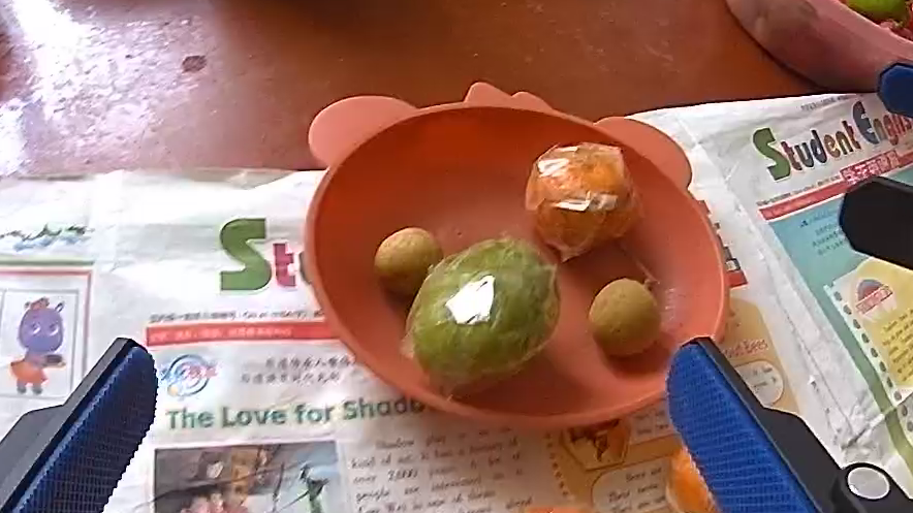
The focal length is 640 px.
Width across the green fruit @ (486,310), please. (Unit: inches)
Approx. 2.0 in.

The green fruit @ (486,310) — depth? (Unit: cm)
Approx. 17.6 cm.

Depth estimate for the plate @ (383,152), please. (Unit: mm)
Approx. 245 mm.

